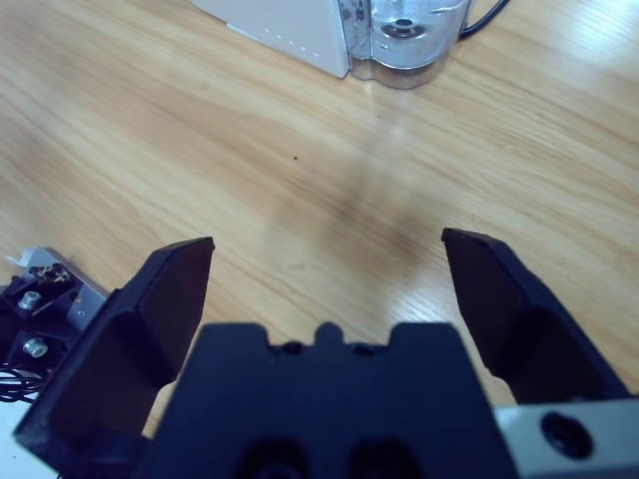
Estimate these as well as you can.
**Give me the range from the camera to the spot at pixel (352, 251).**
24.0 cm

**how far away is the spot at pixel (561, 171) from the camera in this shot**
21.4 cm

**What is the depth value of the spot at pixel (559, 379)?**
6.7 cm

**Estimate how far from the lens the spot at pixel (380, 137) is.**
23.9 cm

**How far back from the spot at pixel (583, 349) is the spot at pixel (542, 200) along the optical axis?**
15.5 cm

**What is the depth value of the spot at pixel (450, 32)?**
19.4 cm

